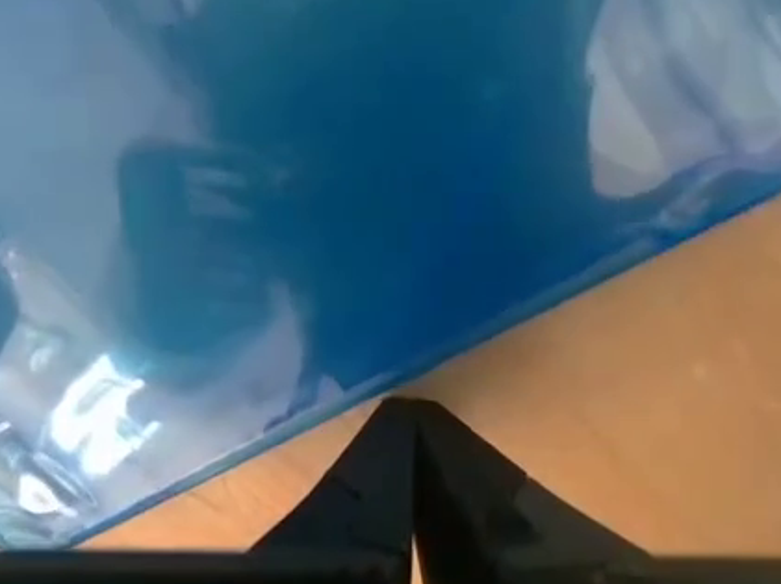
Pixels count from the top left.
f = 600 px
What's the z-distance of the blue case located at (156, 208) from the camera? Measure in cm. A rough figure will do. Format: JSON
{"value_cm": 10}
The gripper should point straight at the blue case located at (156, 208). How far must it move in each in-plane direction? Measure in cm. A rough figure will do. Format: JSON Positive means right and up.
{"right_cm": -4, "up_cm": 4}
